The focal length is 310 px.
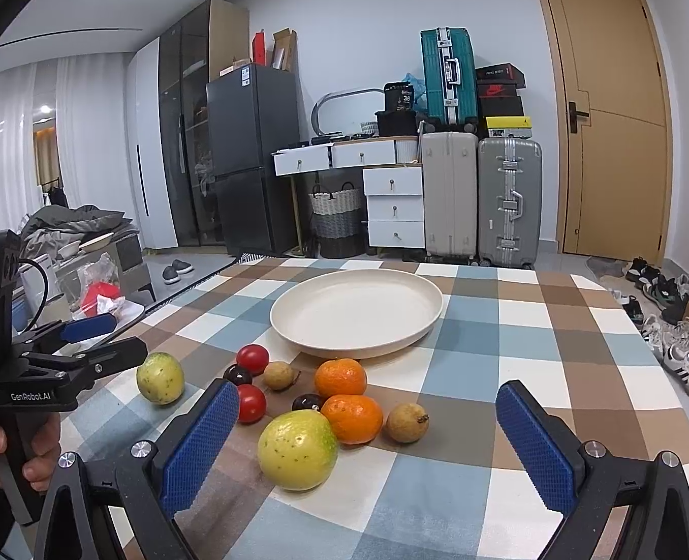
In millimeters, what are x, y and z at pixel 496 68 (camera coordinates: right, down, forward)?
(873, -1286, 1388)

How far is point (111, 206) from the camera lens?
8.855 feet

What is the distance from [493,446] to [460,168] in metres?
1.634

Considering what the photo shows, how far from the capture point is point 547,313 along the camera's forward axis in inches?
13.06

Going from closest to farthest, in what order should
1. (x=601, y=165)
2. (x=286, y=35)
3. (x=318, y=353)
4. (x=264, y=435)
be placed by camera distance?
(x=264, y=435) → (x=318, y=353) → (x=601, y=165) → (x=286, y=35)

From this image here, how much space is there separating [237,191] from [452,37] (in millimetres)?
1855

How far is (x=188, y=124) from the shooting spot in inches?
93.42

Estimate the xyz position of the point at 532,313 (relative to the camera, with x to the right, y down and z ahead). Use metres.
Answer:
(0.233, 0.039, 0.337)

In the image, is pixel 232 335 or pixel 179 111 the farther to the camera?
pixel 179 111

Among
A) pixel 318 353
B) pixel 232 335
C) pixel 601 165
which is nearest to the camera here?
pixel 318 353

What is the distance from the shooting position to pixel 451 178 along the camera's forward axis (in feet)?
5.216

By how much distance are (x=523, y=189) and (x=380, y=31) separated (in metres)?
1.559

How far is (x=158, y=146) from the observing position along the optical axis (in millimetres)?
2605

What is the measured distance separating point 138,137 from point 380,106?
8.770 feet

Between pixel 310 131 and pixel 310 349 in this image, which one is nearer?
pixel 310 349

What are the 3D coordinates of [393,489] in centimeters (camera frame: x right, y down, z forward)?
(2.9, 13.3, 16.5)

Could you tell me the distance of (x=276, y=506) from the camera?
15.9 centimetres

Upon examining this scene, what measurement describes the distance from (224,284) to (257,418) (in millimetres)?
371

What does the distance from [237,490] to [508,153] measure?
5.590ft

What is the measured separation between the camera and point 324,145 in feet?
6.065

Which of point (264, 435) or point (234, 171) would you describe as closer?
point (264, 435)

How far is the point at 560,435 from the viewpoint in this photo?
0.203 feet

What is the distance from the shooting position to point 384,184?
1.789 metres
